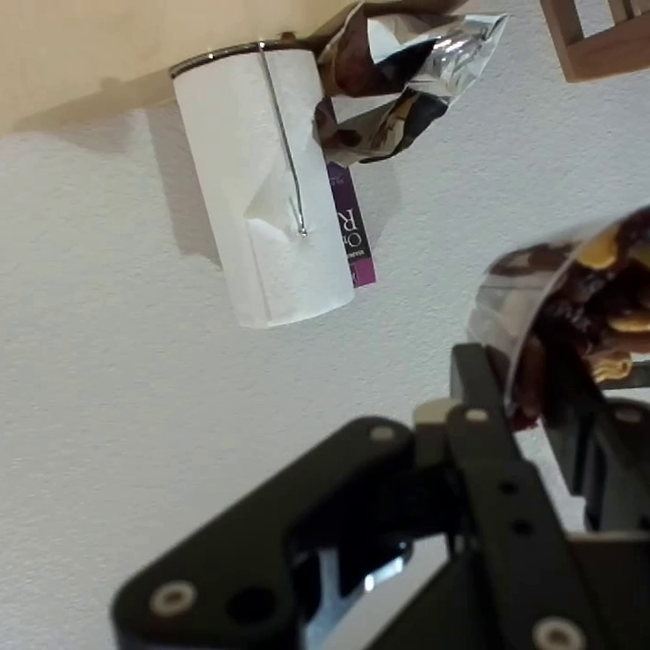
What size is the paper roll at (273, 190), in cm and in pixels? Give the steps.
Real size: about 28.5 cm
Endpoints: (239, 54), (305, 318)
Size in pixels = sqrt((305 - 239)^2 + (318 - 54)^2) = 272 px
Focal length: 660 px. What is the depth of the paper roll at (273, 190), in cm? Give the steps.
Depth = focal length * real size / size in pixels = 660 * 28.5 / 272 = 69.2 cm
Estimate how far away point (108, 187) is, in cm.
92.2
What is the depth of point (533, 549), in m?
0.08
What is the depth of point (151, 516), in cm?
98.4
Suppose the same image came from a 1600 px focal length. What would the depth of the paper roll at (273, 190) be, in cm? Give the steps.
Depth = focal length * real size / size in pixels = 1600 * 28.5 / 272 = 167.6 cm
